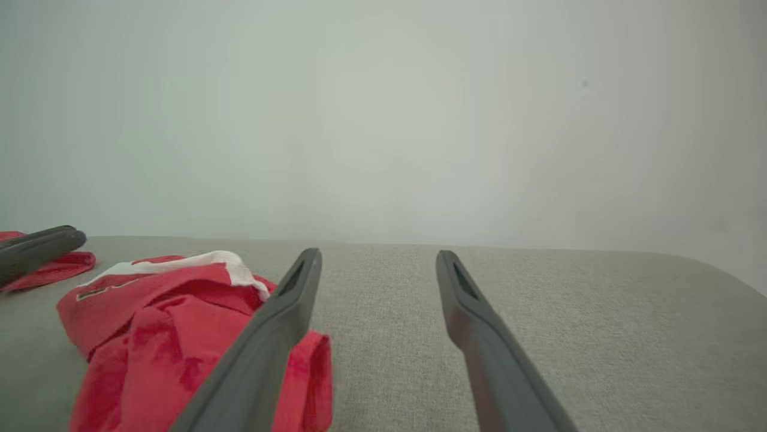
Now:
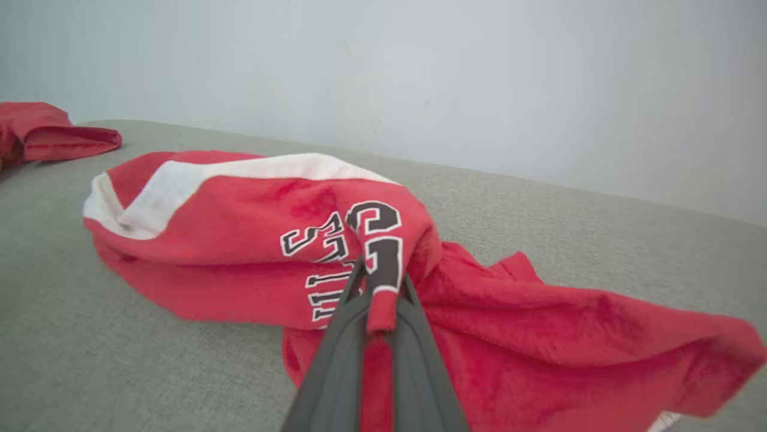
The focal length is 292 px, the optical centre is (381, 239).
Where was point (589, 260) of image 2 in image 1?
[524, 312]
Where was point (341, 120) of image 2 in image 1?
[304, 211]
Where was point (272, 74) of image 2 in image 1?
[237, 180]
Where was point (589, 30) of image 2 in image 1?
[495, 122]
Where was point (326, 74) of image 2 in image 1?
[286, 175]
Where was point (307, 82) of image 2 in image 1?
[269, 183]
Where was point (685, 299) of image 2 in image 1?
[605, 332]
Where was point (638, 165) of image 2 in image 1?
[562, 217]
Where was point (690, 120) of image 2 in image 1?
[592, 177]
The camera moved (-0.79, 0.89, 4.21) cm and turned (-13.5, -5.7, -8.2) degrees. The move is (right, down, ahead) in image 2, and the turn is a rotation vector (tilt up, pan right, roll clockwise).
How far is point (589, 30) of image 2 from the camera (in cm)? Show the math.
In image 1: (495, 122)
Lens distortion: too large to triangulate
Depth: about 40.7 cm
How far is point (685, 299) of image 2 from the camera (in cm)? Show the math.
In image 1: (605, 332)
Lens distortion: too large to triangulate
Depth: about 18.7 cm
